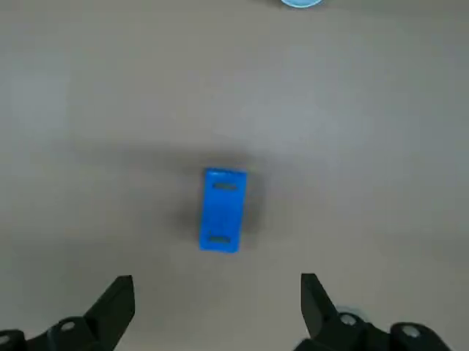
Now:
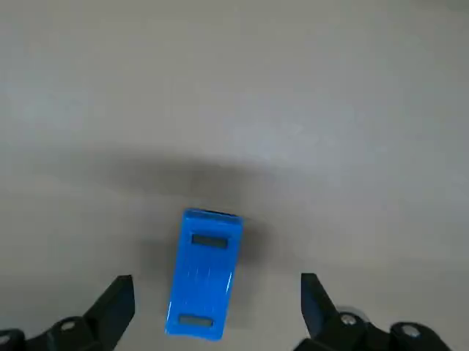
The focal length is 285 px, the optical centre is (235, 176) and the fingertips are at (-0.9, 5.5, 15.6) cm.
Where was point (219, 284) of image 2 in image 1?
[233, 214]
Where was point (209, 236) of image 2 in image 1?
[224, 184]
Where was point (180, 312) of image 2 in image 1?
[208, 234]
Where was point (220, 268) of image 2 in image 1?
[233, 204]
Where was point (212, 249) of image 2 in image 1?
[227, 191]
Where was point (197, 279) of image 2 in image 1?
[218, 211]
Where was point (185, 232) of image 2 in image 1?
[208, 182]
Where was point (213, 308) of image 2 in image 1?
[230, 230]
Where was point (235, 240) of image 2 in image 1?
[242, 186]
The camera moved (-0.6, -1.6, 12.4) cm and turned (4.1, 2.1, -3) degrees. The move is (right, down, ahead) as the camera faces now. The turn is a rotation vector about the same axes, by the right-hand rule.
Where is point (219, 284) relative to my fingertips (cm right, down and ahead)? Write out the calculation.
Same point in image 1: (233, 214)
Lens distortion: small
With the camera's turn undone = (233, 214) rotated by (-4.1, -2.1, 3) degrees = (220, 235)
Shift in y = 235 − 284 = -49 px
Pixels from centre = 235 − 176 = 59 px
Depth = (focal length × move down − pixels from centre × move ahead) ÷ shift = (285 × (-1.6) − 59 × 12.4) ÷ (-49) = (-456 − 731.6) ÷ (-49) = -1187.6 ÷ (-49) = 24.2 cm
Right of the camera = (x − centre x) × depth ÷ focal length = (219 − 235) × 24.2 ÷ 285 = -1.4 cm
Down from the camera = (y − centre y) × depth ÷ focal length = (284 − 176) × 24.2 ÷ 285 = 9.2 cm
From the fingertips = (right, down, depth) − fingertips = (-1.4, 9.2, 24.2) − (-0.9, 5.5, 15.6) = (-0.5, 3.7, 8.6) cm
Is that point where the fingertips would close? no
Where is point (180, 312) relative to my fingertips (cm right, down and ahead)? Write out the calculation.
Same point in image 1: (208, 234)
Lens distortion: small
With the camera's turn undone = (208, 234) rotated by (-4.1, -2.1, 3) degrees = (193, 254)
Shift in y = 254 − 312 = -58 px
Pixels from centre = 254 − 176 = 78 px
Depth = (focal length × move down − pixels from centre × move ahead) ÷ shift = (285 × (-1.6) − 78 × 12.4) ÷ (-58) = (-456 − 967.2) ÷ (-58) = -1423.2 ÷ (-58) = 24.5 cm
Right of the camera = (x − centre x) × depth ÷ focal length = (180 − 235) × 24.5 ÷ 285 = -4.7 cm
Down from the camera = (y − centre y) × depth ÷ focal length = (312 − 176) × 24.5 ÷ 285 = 11.7 cm
From the fingertips = (right, down, depth) − fingertips = (-4.7, 11.7, 24.5) − (-0.9, 5.5, 15.6) = (-3.8, 6.2, 8.9) cm
Is that point where the fingertips would close? no
